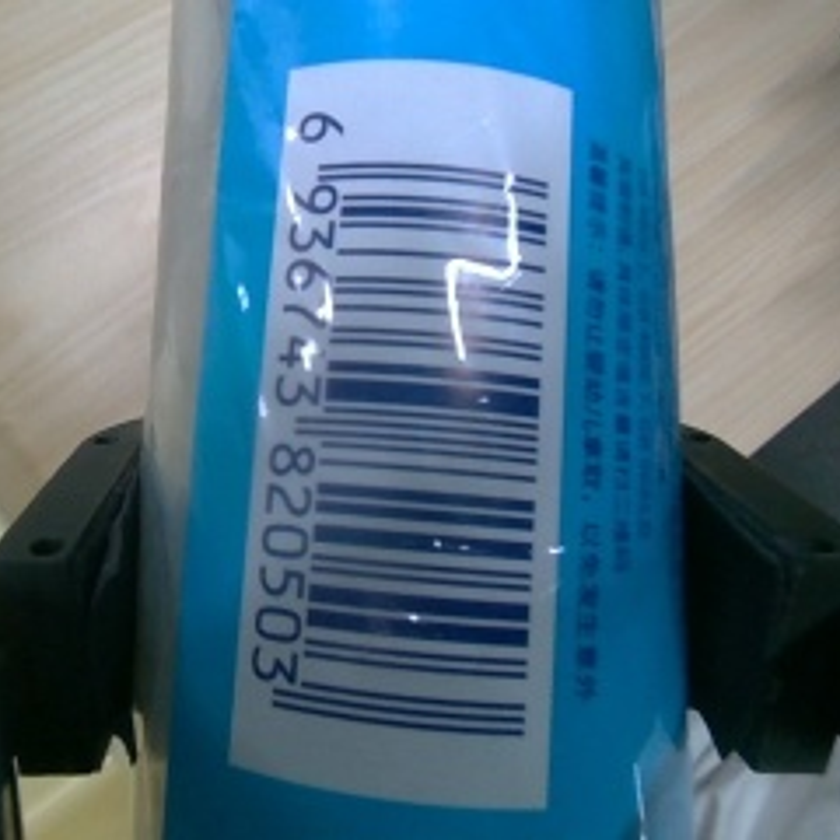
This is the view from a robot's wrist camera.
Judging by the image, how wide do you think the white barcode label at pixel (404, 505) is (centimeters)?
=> 2.7 centimeters
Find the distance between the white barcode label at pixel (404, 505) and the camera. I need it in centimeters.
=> 6.5 centimeters
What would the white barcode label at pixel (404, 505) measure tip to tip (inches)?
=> 2.5 inches
